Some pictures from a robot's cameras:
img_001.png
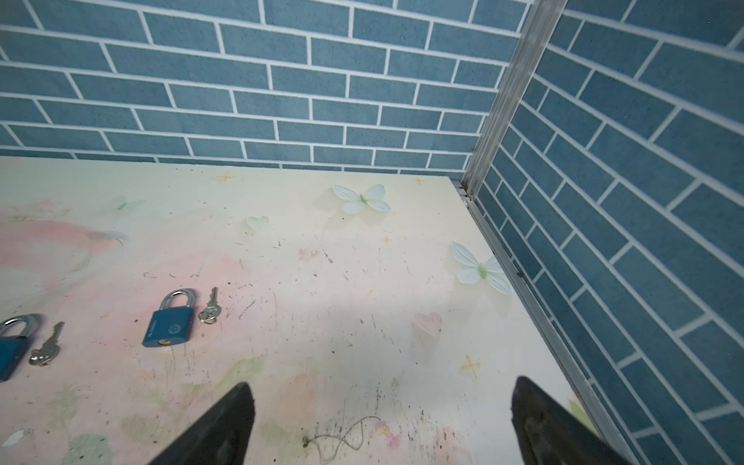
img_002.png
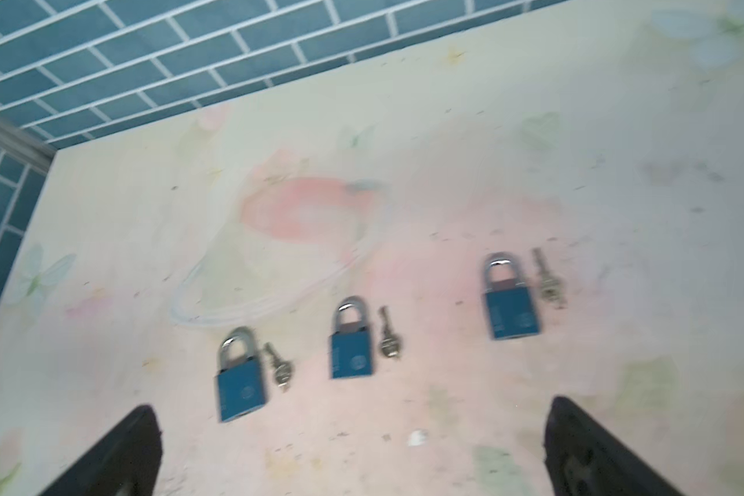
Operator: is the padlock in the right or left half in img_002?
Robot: left
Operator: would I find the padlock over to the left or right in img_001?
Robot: left
